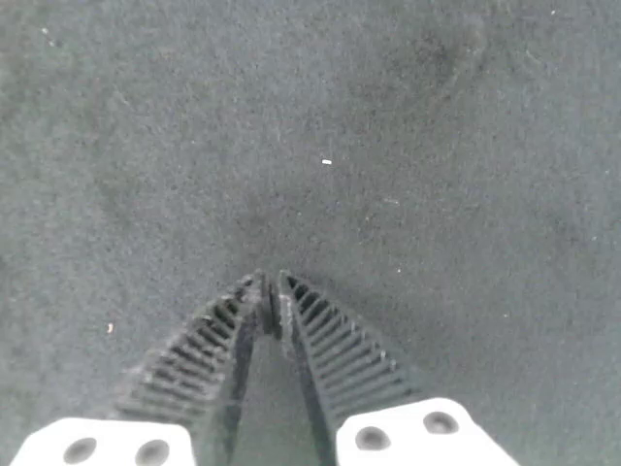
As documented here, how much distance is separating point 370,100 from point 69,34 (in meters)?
0.083

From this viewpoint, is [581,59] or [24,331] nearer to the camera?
[24,331]

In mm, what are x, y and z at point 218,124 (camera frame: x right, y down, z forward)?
(-24, -29, 124)

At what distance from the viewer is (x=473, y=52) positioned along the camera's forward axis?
13.7cm

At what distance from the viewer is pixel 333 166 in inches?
5.18

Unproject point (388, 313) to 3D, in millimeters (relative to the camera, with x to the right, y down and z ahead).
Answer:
(26, 27, 140)

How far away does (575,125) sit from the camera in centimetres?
14.6

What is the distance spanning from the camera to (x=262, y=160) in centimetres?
12.7

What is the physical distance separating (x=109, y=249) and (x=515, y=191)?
0.126 m

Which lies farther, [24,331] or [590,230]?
[590,230]

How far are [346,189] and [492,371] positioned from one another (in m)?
0.080

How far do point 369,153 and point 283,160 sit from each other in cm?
2.6

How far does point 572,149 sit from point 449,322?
0.071 meters

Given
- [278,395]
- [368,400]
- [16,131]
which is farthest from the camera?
[278,395]

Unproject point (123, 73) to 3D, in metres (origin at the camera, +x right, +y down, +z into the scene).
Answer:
(-0.049, -0.041, 0.118)

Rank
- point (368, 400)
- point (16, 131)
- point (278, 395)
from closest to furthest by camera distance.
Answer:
point (368, 400) < point (16, 131) < point (278, 395)

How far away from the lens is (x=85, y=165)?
0.118 meters

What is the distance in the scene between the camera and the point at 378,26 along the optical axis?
130mm

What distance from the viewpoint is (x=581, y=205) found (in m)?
0.150

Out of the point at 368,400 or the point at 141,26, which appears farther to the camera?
the point at 141,26

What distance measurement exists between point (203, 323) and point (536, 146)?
0.118 m

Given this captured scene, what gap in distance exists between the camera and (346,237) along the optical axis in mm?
135

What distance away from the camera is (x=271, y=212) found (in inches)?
5.09
